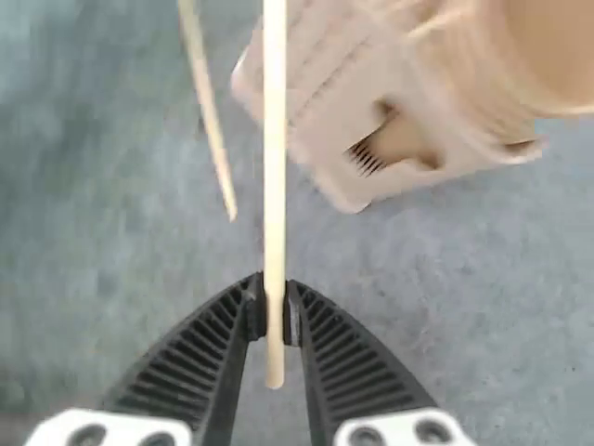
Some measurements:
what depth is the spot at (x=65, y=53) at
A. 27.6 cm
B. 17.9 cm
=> A. 27.6 cm
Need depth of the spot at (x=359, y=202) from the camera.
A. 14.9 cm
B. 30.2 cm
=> B. 30.2 cm
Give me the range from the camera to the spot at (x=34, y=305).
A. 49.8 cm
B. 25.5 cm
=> B. 25.5 cm
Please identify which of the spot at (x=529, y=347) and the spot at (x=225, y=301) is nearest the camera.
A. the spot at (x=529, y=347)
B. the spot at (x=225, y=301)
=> B. the spot at (x=225, y=301)
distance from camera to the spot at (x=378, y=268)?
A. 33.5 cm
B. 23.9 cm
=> A. 33.5 cm
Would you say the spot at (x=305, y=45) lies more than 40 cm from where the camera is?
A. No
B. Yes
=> A. No
